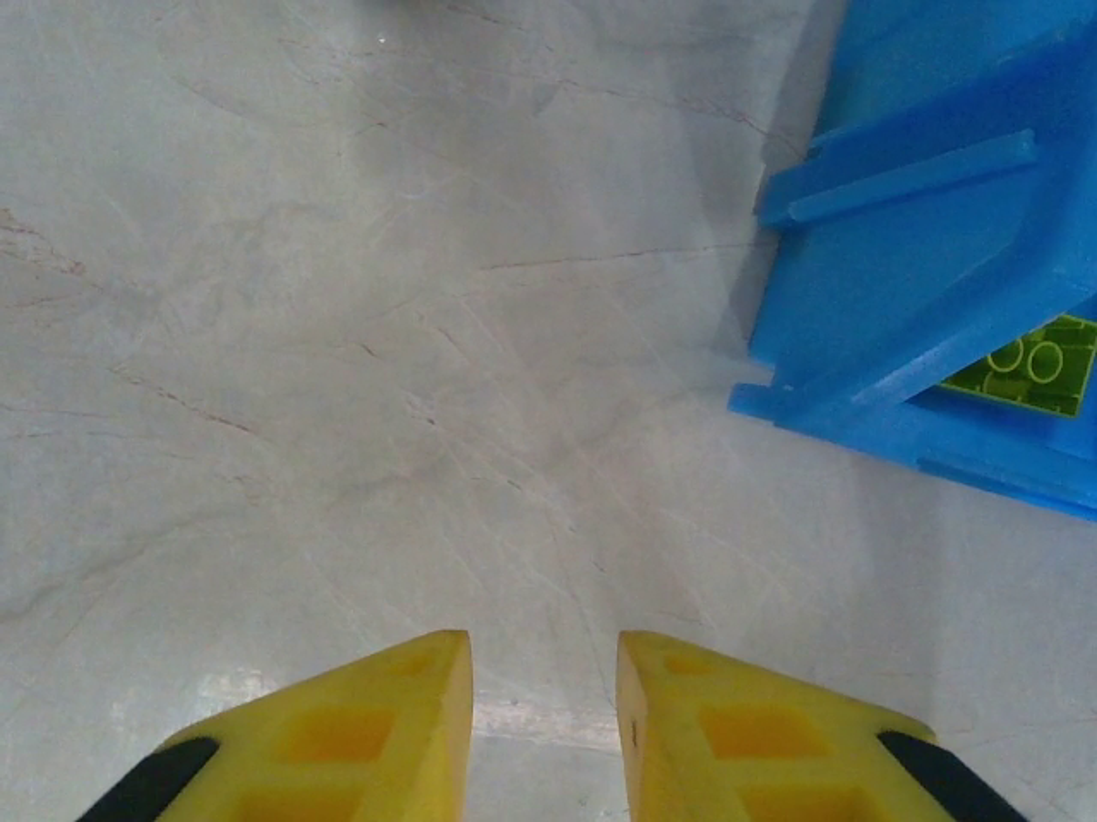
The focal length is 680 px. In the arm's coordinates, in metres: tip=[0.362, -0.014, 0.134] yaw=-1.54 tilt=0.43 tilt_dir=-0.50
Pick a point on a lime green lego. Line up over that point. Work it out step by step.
Lime green lego: pixel (1041, 372)
Going straight down, the gripper lands at: (455, 499)
Offset right in the picture ≈ 0.184 m
Offset up in the picture ≈ 0.036 m
Picture right, in the arm's axes = (cos(yaw), sin(yaw)) = (cos(-1.54), sin(-1.54)) = (0.031, -1.000)
Picture up, in the arm's axes = (-sin(yaw), cos(yaw)) = (1.000, 0.031)
Move = offset right * picture right + offset up * picture up = 0.184 * (0.031, -1.000) + 0.036 * (1.000, 0.031) = (0.042, -0.183) m
Target = tip + move = (0.362, -0.014) + (0.042, -0.183) = (0.404, -0.197) m
Length of the move = sqrt(0.042^2 + (-0.183)^2) = 0.188 m
Lined up already (within 0.02 m)? 0.188 >= 0.02, so no
